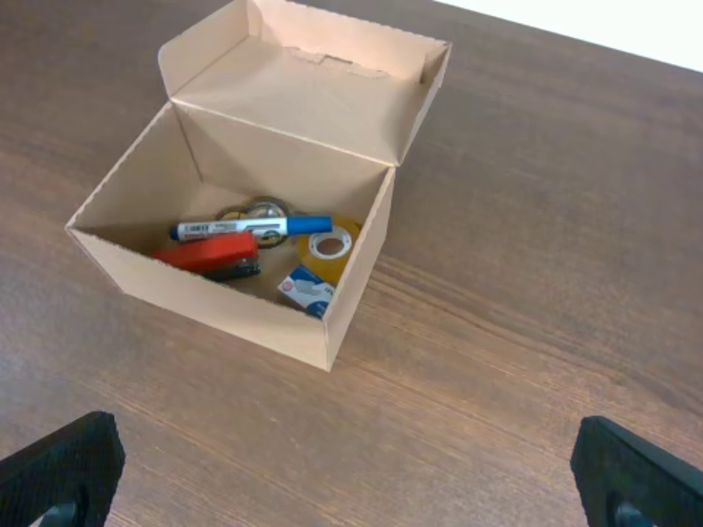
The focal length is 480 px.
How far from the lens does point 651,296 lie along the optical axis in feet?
1.35

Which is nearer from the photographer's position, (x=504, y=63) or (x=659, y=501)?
(x=659, y=501)

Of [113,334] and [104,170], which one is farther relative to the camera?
[104,170]

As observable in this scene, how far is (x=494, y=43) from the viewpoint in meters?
0.58

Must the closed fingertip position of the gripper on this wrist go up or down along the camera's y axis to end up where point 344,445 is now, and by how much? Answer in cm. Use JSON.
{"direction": "down", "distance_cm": 9.9}

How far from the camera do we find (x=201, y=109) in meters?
0.38

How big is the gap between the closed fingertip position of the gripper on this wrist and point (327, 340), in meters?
0.22

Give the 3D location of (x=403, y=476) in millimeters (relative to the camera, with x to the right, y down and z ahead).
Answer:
(37, 152, 339)

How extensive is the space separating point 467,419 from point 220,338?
20.4 centimetres

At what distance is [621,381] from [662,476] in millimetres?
354

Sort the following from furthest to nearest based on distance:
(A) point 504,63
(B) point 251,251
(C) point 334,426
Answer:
(A) point 504,63 → (B) point 251,251 → (C) point 334,426

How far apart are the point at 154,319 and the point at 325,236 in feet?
0.52

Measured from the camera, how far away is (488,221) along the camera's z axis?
447 mm

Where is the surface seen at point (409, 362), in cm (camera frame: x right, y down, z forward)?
(4.6, 7.9, 38.0)

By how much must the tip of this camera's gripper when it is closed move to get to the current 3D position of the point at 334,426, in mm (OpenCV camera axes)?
(-12, 87, 260)

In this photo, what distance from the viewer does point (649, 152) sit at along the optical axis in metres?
0.49

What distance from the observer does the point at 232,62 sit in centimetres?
42.1

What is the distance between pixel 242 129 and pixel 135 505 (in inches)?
11.30

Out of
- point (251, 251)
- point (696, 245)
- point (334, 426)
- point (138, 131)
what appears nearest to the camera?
point (334, 426)

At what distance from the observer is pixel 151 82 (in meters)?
0.53

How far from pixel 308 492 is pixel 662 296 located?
33.8cm

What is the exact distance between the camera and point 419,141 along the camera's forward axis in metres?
0.50

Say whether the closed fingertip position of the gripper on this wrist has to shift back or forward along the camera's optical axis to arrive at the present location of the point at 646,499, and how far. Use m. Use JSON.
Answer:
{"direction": "back", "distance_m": 0.022}

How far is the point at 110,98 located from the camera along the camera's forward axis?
20.33 inches

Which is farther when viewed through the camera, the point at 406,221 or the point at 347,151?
the point at 406,221

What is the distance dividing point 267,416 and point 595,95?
0.49m

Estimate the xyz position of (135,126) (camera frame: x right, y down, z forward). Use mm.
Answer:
(-228, -145, 497)
